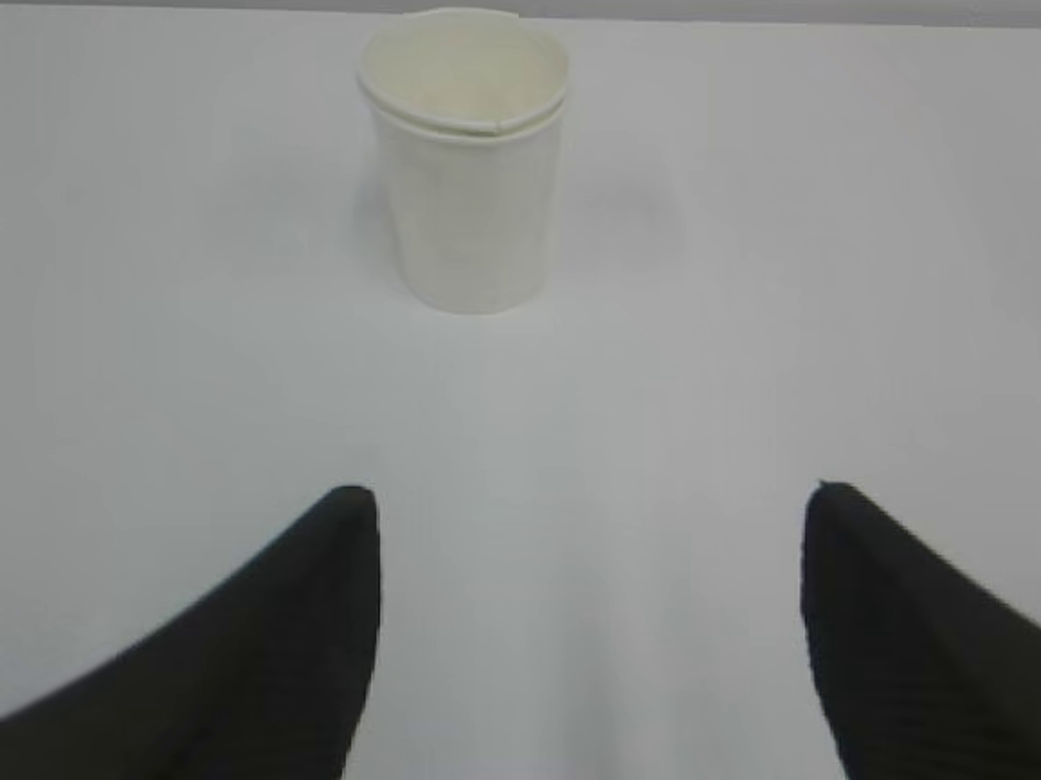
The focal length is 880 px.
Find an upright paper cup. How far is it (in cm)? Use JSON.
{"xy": [465, 159], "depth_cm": 26.6}
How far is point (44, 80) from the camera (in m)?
0.418
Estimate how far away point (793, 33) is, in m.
0.501
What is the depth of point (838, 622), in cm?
10.5
